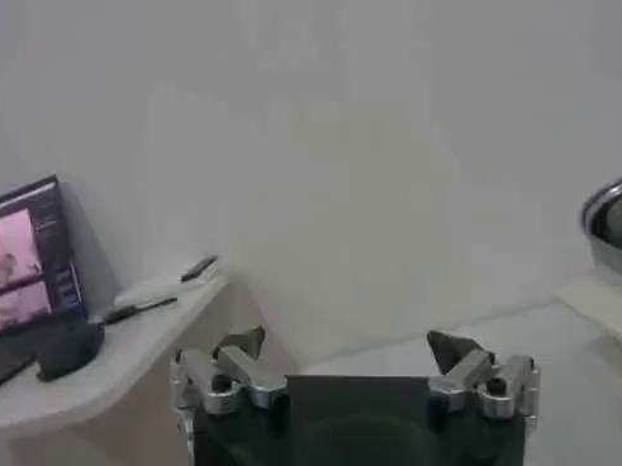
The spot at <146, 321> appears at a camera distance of 581 millimeters.
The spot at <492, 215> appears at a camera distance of 618 millimeters.
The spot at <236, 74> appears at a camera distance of 646 millimeters.
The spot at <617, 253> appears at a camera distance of 270 millimeters.
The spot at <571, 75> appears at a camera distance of 552 millimeters.
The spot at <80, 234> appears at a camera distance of 768 millimeters.
